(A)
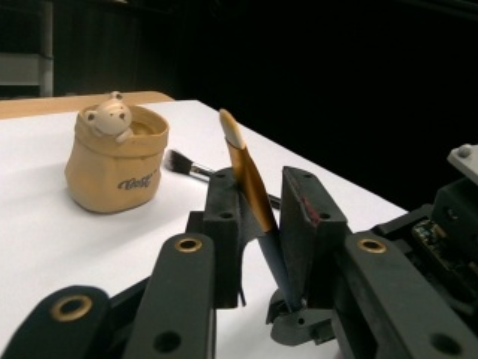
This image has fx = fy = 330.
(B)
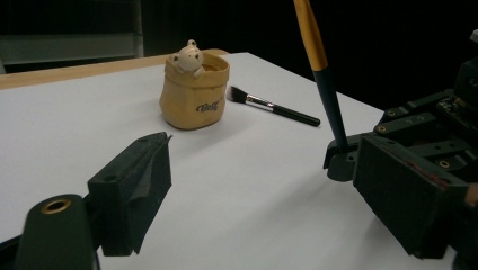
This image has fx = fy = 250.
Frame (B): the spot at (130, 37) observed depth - 158.7 centimeters.
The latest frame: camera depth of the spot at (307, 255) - 19.9 centimeters.
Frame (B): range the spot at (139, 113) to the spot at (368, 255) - 29.7 centimeters.
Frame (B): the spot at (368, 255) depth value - 21.0 centimeters.
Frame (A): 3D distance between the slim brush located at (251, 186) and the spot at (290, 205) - 1.3 centimeters.
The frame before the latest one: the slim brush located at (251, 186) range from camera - 10.0 centimeters.
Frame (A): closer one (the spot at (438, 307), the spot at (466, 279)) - The spot at (438, 307).
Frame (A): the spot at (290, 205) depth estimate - 9.6 centimeters.
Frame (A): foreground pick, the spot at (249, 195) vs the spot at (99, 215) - The spot at (249, 195).
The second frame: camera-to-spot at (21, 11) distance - 123.5 centimeters.
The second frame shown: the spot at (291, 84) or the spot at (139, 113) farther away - The spot at (291, 84).
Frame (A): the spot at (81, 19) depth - 152.3 centimeters.
